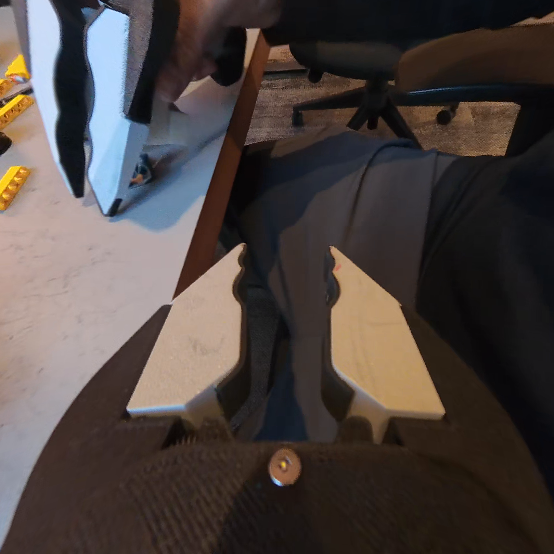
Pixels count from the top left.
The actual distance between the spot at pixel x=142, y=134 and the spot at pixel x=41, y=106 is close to 6.4 cm.
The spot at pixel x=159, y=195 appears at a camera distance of 18.7 cm.
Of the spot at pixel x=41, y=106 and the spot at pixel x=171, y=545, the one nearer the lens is the spot at pixel x=171, y=545.
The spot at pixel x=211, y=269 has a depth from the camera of 11.2 cm.
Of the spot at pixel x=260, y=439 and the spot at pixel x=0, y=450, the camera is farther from the spot at pixel x=260, y=439.
